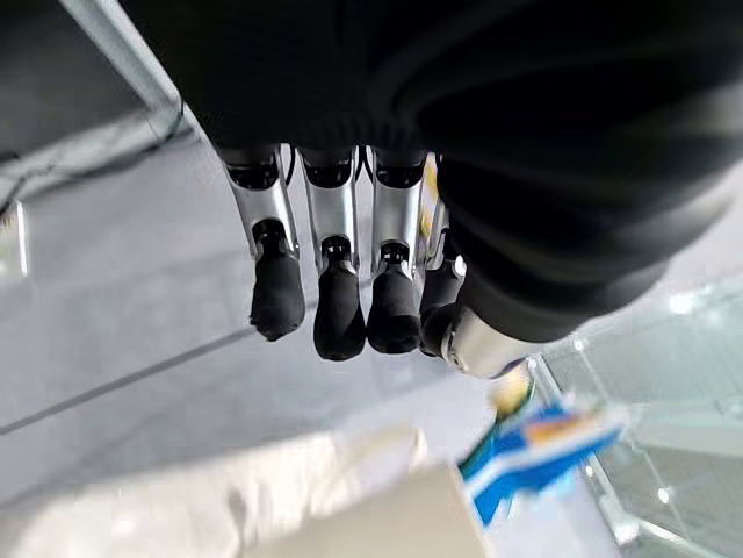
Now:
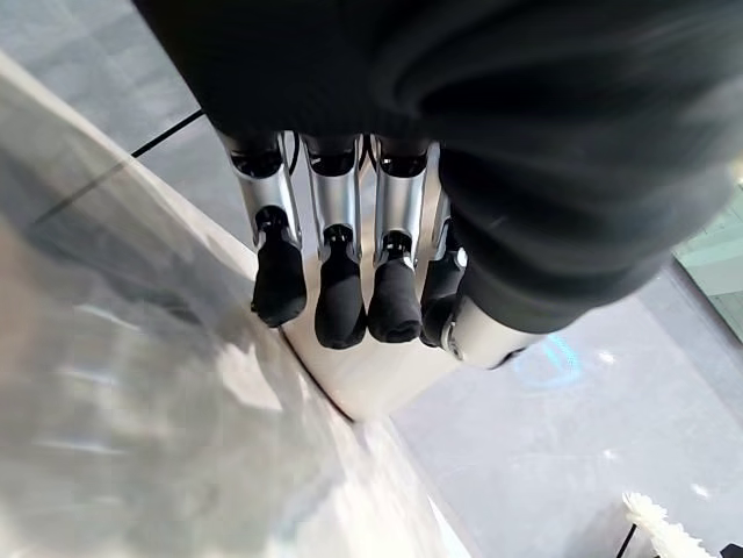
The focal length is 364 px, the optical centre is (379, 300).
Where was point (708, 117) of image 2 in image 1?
on the gripper
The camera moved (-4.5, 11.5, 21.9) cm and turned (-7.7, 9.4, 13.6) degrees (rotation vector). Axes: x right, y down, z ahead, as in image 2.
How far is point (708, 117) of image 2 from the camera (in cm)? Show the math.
In image 1: it moves with the camera, so can't triangulate
Depth by eye: about 4.0 cm
